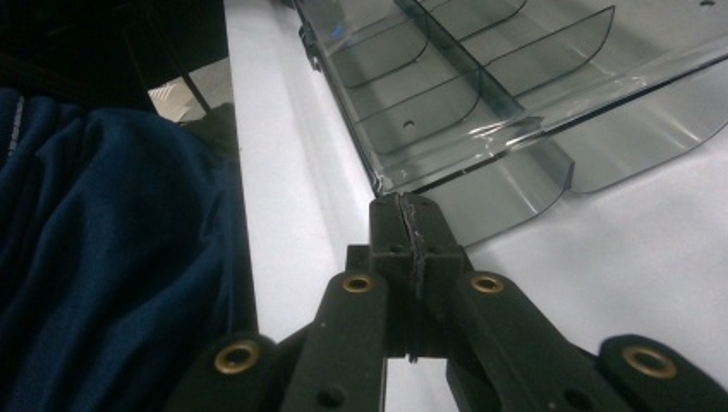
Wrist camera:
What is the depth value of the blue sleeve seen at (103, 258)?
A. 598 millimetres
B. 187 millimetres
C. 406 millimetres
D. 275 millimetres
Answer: B. 187 millimetres
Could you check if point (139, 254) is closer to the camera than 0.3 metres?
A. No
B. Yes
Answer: B. Yes
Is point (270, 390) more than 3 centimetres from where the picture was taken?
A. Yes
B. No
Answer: A. Yes
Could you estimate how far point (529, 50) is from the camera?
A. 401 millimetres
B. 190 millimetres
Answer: B. 190 millimetres
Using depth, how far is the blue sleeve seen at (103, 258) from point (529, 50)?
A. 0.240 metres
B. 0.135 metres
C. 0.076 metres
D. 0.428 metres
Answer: A. 0.240 metres
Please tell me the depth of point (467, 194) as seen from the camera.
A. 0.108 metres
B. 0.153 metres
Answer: B. 0.153 metres
